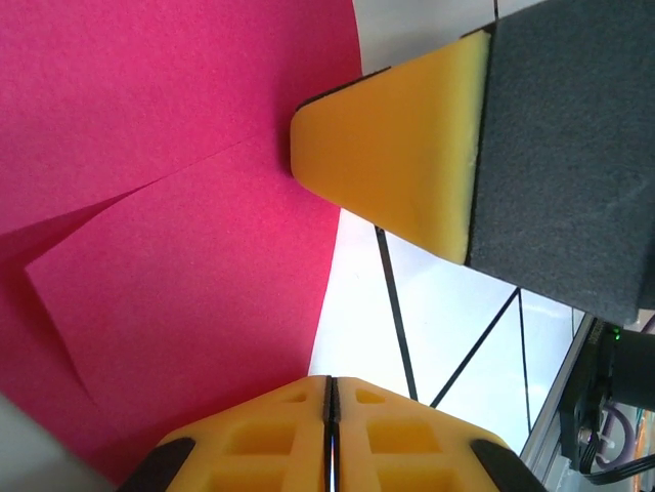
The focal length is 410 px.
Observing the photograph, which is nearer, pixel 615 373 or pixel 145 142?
pixel 145 142

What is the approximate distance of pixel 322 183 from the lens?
79 millimetres

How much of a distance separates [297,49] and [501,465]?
3.38 inches

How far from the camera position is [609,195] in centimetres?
6.2

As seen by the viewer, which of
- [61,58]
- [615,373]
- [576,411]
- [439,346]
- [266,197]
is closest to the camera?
[61,58]

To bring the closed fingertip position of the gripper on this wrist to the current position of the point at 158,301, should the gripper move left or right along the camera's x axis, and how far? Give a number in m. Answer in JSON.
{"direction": "left", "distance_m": 0.030}

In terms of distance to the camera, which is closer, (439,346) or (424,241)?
(424,241)

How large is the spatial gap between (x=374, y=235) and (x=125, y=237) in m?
0.066

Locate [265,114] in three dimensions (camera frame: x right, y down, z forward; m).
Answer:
(-0.012, -0.027, 0.083)

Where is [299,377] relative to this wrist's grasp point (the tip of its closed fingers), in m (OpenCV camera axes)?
(-0.008, -0.004, 0.002)

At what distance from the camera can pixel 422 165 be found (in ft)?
0.210

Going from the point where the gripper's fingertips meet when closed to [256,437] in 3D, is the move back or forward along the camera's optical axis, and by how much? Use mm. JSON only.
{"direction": "back", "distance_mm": 21}

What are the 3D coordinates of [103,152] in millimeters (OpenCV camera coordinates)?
(-34, -15, 62)

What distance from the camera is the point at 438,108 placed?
2.37 inches

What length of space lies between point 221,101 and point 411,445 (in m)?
0.072

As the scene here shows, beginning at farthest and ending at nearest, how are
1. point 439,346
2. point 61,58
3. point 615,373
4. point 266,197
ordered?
point 615,373, point 439,346, point 266,197, point 61,58

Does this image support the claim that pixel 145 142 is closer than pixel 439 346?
Yes

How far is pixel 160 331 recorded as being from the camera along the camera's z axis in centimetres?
7.1

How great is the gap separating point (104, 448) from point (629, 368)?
0.377 meters

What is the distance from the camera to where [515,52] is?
0.184ft

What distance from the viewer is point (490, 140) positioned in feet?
0.196

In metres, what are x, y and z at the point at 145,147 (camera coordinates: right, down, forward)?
(-0.030, -0.017, 0.066)

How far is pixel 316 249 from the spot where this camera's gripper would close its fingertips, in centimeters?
3.4

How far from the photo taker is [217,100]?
7.5 centimetres

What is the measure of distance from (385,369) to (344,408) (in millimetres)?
50

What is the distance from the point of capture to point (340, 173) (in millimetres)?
75

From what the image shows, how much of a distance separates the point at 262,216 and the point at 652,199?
67 mm
